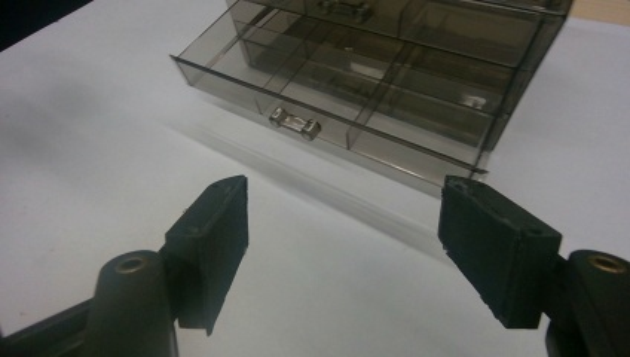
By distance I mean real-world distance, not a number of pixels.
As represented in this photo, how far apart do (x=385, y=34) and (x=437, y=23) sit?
34 millimetres

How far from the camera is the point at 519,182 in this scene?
0.220 meters

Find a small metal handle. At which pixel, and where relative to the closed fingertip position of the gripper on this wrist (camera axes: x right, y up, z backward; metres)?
[294,122], offset (-0.021, 0.042, -0.095)

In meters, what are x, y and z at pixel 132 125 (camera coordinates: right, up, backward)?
(-0.164, 0.047, -0.291)

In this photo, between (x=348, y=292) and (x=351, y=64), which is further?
(x=351, y=64)

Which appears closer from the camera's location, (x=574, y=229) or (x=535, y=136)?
(x=574, y=229)

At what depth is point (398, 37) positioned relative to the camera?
20.6 centimetres

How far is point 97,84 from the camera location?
1.087ft

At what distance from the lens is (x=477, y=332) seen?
0.566 feet

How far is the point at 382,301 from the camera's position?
186 mm

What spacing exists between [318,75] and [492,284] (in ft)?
0.742

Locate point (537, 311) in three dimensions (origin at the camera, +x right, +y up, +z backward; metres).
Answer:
(0.049, -0.029, -0.070)

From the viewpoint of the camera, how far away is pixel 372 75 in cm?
23.9

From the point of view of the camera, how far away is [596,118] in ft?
0.795

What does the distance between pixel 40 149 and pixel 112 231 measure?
129 millimetres

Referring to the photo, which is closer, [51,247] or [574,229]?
[574,229]

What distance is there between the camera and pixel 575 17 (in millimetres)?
314

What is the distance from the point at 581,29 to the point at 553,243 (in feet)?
1.128
